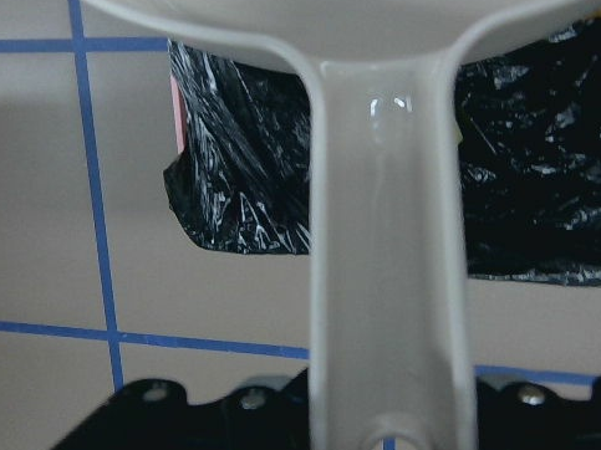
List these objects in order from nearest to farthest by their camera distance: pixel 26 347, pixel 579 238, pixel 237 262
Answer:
1. pixel 579 238
2. pixel 237 262
3. pixel 26 347

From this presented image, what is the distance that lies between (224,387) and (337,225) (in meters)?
0.39

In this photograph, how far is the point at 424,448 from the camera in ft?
0.41

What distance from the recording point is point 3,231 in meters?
0.50

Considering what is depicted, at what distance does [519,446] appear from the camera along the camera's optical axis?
9.4 cm

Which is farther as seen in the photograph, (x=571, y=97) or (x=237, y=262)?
(x=237, y=262)

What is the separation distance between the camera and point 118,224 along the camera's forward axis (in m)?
0.47

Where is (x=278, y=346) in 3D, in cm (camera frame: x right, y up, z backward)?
(-1.7, -9.6, -46.7)

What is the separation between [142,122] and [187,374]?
0.21 metres

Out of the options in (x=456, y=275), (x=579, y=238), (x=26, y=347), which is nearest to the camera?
(x=456, y=275)

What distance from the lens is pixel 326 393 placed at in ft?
0.38

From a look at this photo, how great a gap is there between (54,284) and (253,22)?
0.39 m

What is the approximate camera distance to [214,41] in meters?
0.13

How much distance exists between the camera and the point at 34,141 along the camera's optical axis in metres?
0.47

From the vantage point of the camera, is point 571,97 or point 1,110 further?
point 1,110

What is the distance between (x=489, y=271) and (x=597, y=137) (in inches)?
4.47

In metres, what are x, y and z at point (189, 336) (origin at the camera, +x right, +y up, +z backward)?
(-0.090, -0.091, -0.484)

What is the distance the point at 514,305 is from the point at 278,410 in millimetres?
350

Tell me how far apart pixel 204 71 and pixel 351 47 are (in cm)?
14.4

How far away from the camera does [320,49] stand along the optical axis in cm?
18.4

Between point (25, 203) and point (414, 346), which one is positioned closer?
point (414, 346)

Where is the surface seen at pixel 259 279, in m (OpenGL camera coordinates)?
(-0.032, -0.042, -0.455)

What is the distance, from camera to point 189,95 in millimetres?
314
